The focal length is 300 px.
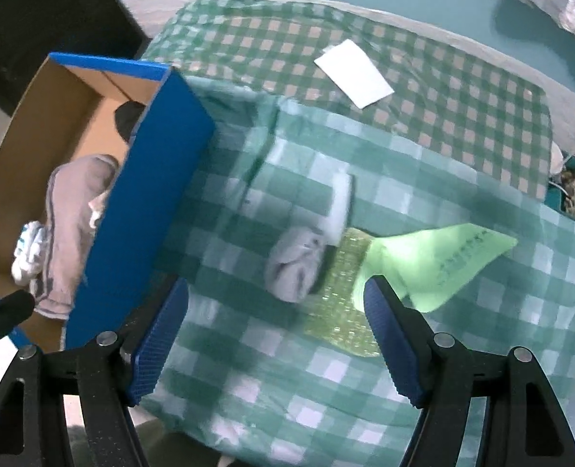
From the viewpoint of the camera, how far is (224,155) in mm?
303

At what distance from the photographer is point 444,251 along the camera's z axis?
0.25 metres

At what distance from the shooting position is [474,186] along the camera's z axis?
271 mm

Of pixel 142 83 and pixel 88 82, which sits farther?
pixel 88 82

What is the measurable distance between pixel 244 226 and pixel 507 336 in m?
0.31

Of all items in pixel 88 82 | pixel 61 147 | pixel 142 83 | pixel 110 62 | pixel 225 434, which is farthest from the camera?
pixel 61 147

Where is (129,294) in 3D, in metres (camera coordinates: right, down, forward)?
(-0.156, 0.064, 0.264)

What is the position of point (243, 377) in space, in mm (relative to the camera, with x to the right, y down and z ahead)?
(-43, 147, 274)

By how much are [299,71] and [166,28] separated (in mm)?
484

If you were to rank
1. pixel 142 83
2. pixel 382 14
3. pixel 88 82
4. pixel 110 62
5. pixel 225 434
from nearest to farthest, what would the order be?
pixel 110 62
pixel 142 83
pixel 225 434
pixel 88 82
pixel 382 14

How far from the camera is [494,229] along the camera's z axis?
265mm

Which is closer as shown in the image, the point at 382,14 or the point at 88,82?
the point at 88,82

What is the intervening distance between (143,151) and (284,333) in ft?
0.67

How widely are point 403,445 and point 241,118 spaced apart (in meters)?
0.41

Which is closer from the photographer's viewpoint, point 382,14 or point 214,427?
point 214,427

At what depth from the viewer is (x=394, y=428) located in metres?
0.25

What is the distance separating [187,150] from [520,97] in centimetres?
86.0

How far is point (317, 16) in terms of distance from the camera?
0.65 metres

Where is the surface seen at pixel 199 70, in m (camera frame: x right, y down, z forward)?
(-0.241, -0.444, 0.702)

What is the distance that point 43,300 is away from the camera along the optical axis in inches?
9.43

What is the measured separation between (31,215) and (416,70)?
85.3cm

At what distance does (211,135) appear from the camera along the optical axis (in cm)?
30.8

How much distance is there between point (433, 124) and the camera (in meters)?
0.62
